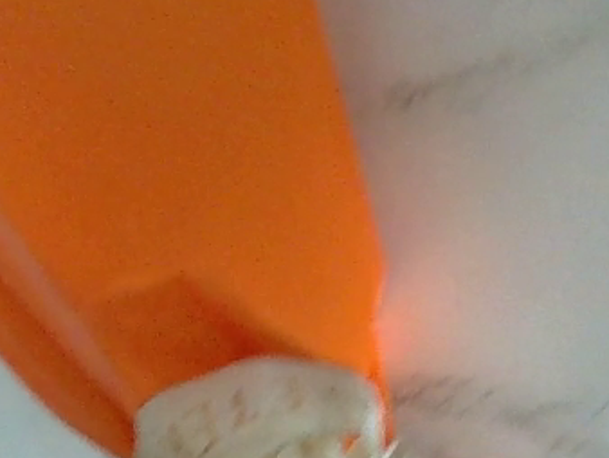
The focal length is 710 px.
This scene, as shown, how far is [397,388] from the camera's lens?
19.8cm

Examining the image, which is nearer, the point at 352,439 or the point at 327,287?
the point at 352,439

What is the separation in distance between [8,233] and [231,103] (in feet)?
0.18

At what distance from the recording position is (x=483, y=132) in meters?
0.17

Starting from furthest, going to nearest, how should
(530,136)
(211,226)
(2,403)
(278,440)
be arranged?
(2,403)
(530,136)
(211,226)
(278,440)

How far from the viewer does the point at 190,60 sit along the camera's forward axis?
14.9cm

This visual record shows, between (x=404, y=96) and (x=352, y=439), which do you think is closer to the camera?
(x=352, y=439)

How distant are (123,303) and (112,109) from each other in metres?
0.04

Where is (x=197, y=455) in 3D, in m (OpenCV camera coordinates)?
(-0.020, 0.042, 0.130)

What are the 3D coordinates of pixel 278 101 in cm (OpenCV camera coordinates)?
(-0.6, -2.7, 15.5)

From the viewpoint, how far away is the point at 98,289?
0.14 metres

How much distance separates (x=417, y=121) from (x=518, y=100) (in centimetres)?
2.4

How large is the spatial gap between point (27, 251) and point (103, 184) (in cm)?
2.1

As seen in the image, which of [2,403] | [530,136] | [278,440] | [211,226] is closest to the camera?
[278,440]

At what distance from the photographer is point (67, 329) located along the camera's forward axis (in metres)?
0.15

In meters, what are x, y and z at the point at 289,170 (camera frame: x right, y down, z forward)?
(-0.004, -0.012, 0.154)

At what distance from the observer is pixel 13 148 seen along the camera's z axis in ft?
0.47

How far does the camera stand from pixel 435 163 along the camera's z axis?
179 millimetres

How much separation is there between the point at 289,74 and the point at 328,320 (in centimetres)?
5.4

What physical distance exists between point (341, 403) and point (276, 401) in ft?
0.04

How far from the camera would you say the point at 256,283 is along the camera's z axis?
0.474 feet

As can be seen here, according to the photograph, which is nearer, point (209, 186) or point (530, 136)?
point (209, 186)

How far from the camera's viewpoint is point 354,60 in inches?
7.23
